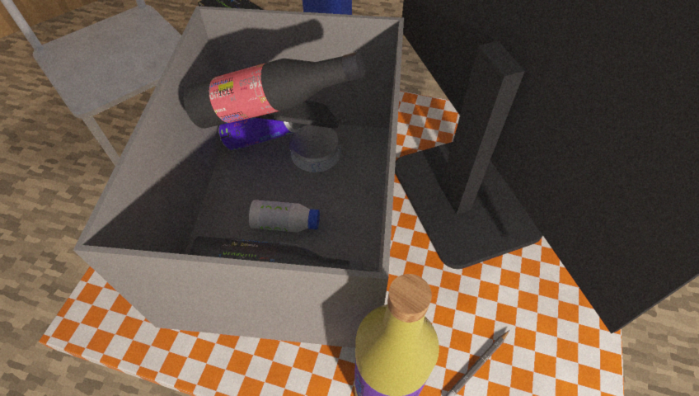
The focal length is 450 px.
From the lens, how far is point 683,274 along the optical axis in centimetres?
36.7

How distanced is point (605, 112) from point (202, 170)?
55.5cm

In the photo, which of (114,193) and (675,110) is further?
(114,193)

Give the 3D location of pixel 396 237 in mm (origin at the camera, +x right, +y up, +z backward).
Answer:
(72, -60, -690)

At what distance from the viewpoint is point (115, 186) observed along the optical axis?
0.483m

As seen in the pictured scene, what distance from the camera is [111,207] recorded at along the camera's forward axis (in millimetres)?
478

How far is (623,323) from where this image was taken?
45.1 centimetres

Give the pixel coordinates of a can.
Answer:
(315, 148)

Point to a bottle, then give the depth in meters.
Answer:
[396, 342], 0.363 meters

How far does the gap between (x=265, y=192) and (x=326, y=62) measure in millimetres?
277

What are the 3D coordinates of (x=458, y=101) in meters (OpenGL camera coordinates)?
(0.155, 0.138, -0.645)

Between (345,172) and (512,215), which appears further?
(345,172)

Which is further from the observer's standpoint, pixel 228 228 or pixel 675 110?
pixel 228 228

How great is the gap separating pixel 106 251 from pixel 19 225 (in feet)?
5.270

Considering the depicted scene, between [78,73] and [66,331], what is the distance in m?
1.158

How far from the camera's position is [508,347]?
594 mm

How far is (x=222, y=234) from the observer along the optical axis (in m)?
0.691

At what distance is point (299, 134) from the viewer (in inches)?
29.87

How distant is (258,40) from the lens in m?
0.689
